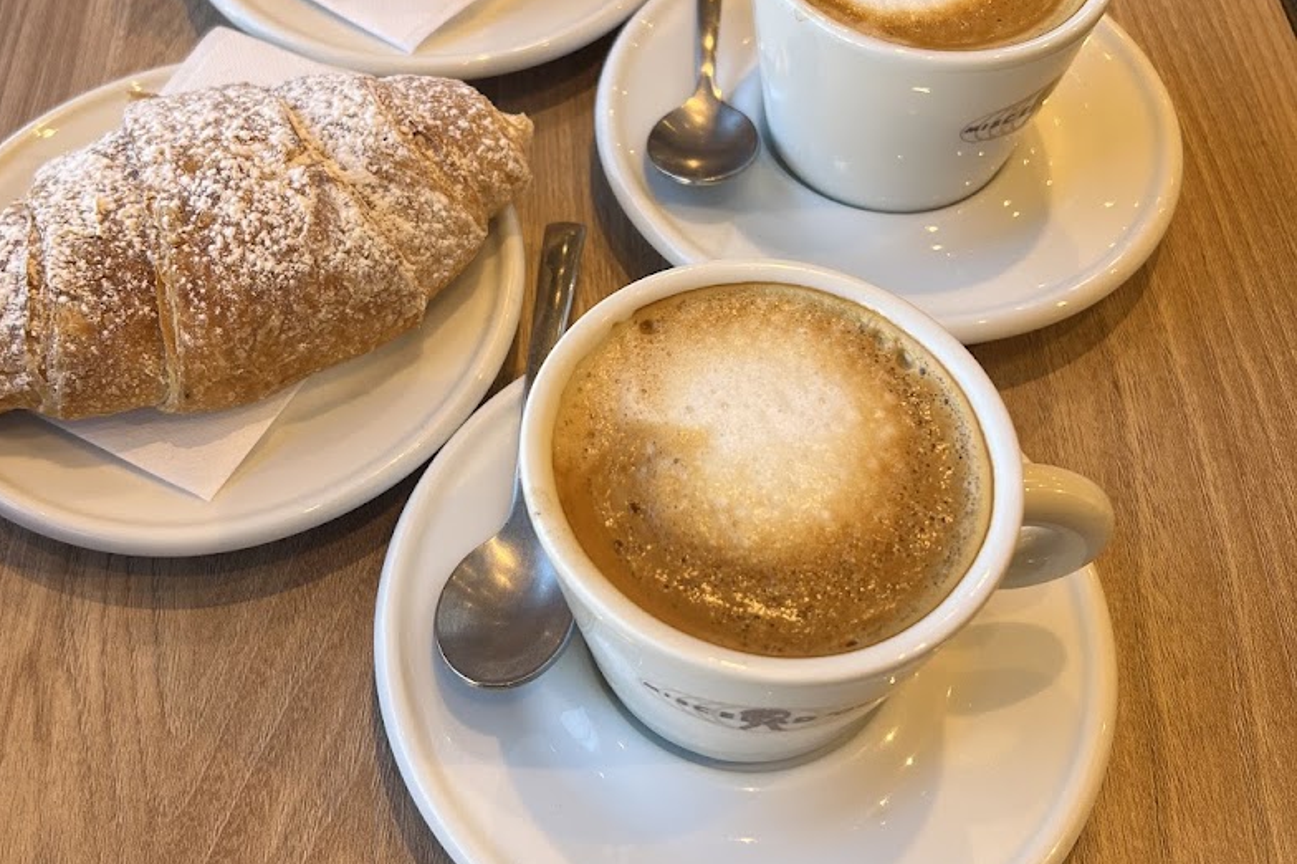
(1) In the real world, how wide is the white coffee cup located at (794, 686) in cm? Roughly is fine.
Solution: 9 centimetres
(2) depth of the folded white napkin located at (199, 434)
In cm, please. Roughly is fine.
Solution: 38 centimetres
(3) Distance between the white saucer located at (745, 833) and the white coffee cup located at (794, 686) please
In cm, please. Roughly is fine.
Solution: 5 centimetres
